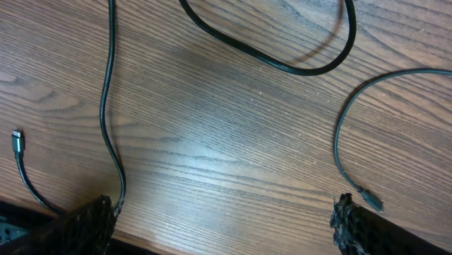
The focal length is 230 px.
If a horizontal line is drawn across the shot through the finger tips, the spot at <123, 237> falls below it.
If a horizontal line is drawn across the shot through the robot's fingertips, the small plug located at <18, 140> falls above it.
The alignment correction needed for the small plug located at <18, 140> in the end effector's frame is 24.9 cm left and 6.0 cm down.
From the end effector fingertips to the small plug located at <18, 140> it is 30.4 cm.
